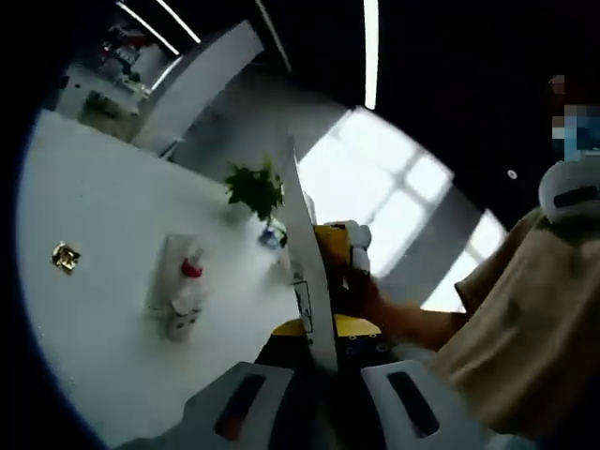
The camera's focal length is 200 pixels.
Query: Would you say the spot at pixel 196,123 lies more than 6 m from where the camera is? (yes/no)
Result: No.
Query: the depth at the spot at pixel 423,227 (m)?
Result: ~2.22 m.
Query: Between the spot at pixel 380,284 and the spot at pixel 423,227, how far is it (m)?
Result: ~0.88 m.
